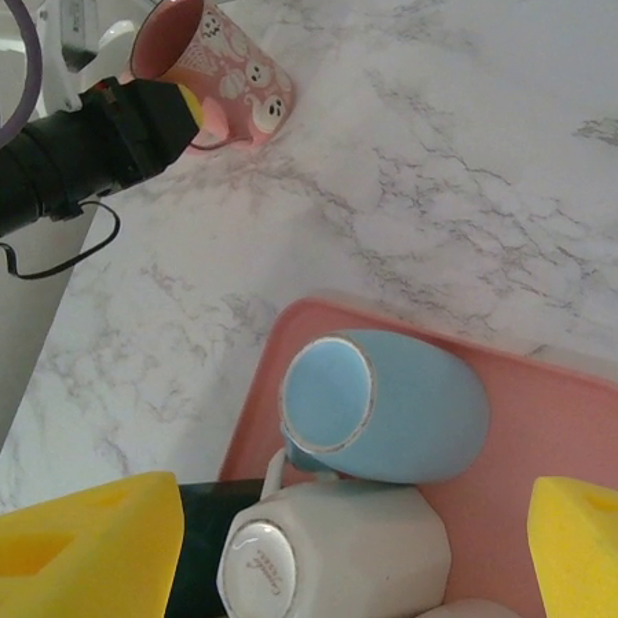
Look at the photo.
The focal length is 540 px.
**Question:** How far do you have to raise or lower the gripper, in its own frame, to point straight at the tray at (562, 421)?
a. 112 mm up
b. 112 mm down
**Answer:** b.

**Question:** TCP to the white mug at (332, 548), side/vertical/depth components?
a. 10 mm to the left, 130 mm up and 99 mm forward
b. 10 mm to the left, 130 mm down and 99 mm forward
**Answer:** b.

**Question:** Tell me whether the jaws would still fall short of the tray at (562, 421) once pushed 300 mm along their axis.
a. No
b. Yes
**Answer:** a.

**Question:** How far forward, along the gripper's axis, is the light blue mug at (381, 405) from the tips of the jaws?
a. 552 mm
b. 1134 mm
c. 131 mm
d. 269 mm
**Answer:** c.

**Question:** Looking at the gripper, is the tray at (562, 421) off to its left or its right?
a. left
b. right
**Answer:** b.

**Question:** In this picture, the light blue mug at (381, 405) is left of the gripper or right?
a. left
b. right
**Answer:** b.

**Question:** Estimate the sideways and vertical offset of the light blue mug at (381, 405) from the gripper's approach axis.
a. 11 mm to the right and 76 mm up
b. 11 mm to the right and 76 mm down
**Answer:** b.

